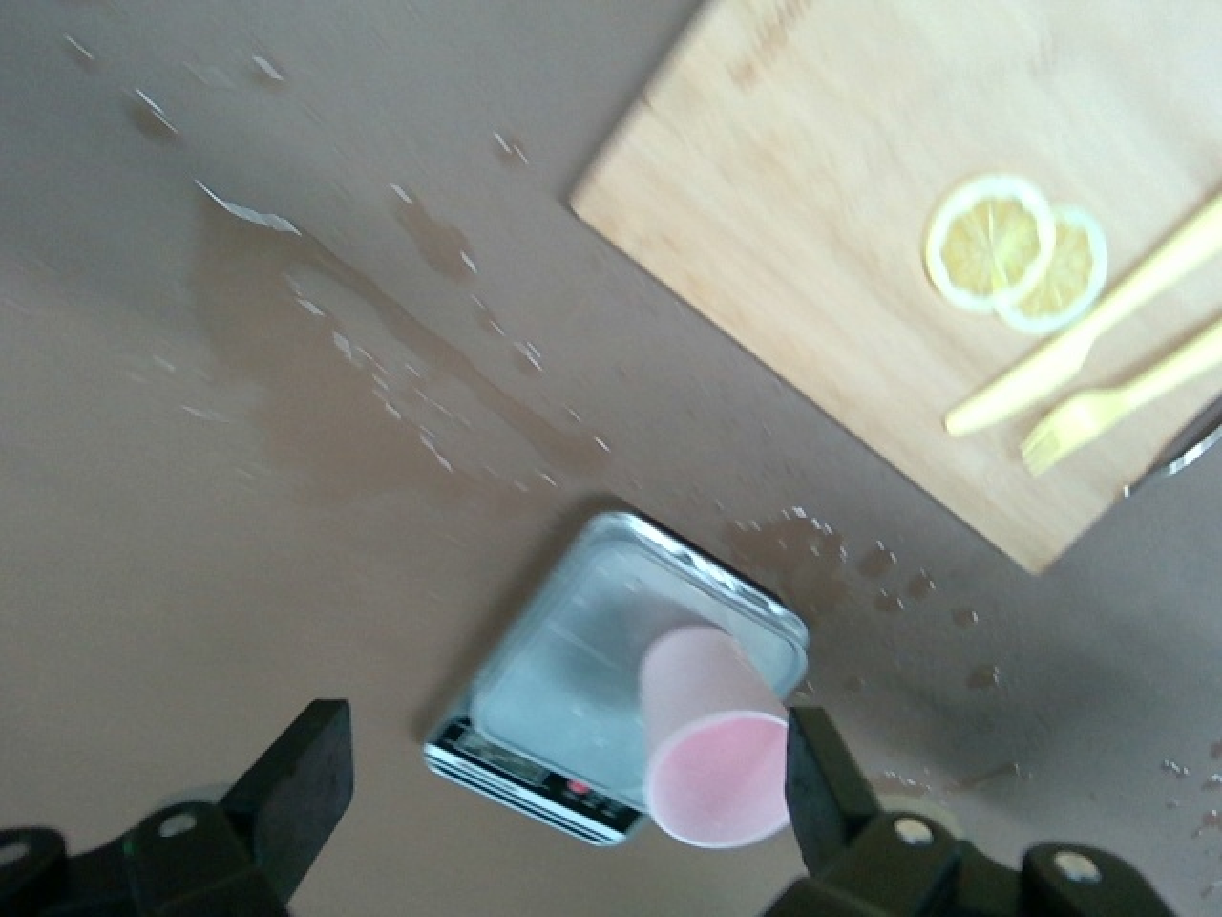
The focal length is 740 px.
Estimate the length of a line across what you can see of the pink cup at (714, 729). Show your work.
Physical size ≈ 10.6 cm
Endpoints: (709, 627), (720, 846)
Apparent size = √((720 - 709)² + (846 - 627)²) = 219 px
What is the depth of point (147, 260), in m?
0.341
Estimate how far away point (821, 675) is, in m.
0.459
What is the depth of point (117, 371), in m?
0.359
